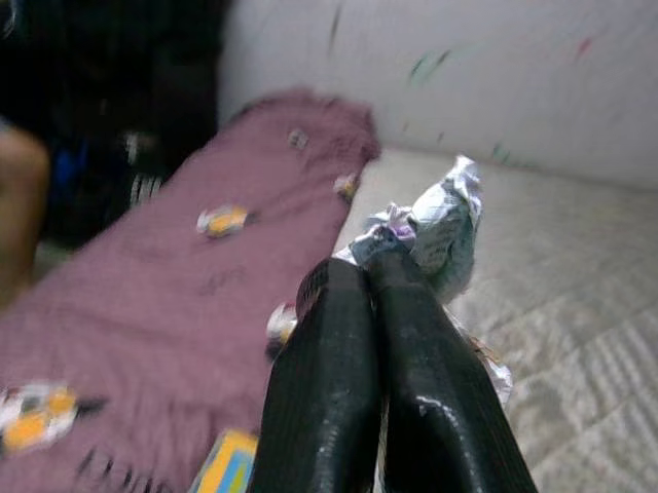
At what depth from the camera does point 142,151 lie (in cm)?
120.2

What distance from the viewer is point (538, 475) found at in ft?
1.59

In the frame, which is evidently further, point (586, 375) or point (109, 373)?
point (586, 375)

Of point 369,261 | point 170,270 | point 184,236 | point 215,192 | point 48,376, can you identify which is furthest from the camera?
point 215,192

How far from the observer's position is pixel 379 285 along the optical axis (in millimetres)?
82

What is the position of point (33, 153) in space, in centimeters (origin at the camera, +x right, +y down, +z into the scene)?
(-65.0, -20.2, 91.9)

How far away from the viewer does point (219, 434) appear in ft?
1.50

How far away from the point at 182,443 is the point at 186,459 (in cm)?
1.8

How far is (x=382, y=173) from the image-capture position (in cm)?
120.4

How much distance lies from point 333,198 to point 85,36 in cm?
72.6

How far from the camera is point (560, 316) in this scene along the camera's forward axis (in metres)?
0.73

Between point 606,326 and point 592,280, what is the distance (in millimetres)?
143

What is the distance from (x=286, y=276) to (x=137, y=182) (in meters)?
0.73

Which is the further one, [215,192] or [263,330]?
[215,192]

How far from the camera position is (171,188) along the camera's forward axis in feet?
3.12

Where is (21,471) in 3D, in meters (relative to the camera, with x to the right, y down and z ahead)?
(-0.283, 0.209, 0.389)

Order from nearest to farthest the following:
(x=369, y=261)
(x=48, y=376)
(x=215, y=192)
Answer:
(x=369, y=261) < (x=48, y=376) < (x=215, y=192)

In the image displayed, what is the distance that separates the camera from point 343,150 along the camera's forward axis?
1.19 meters

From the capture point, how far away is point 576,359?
0.65 m

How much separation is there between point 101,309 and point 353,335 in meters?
0.64

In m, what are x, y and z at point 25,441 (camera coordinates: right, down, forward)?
(-0.304, 0.197, 0.422)

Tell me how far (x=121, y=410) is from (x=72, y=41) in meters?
0.98

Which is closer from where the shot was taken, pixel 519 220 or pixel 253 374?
pixel 253 374
